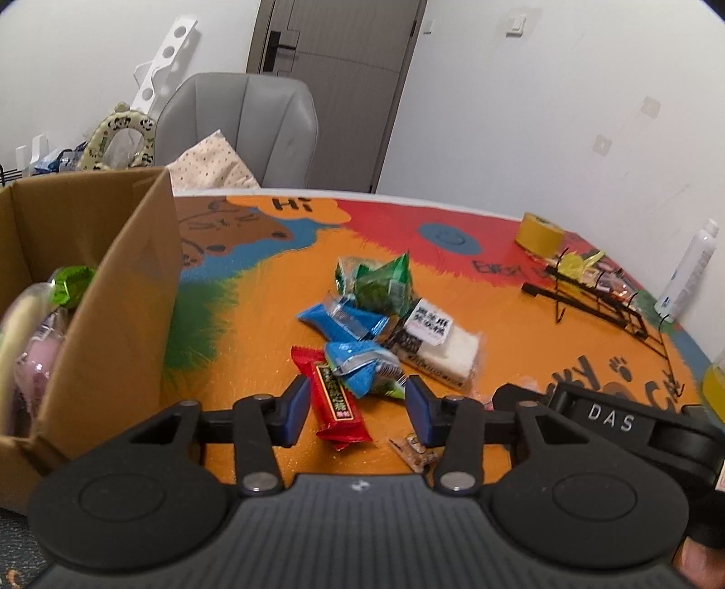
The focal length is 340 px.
1. For pixel (611, 253) and pixel (283, 218), which is farther from the camera?
Pixel (611, 253).
2. What depth would a depth sensor at the camera report for pixel (643, 341)? Answer in inches.
14.2in.
3. How distant is pixel (113, 86) from pixel (475, 463)? Answer in inches.
77.1in.
4. Distance from camera to pixel (475, 463): does it exceed 1in?
Yes.
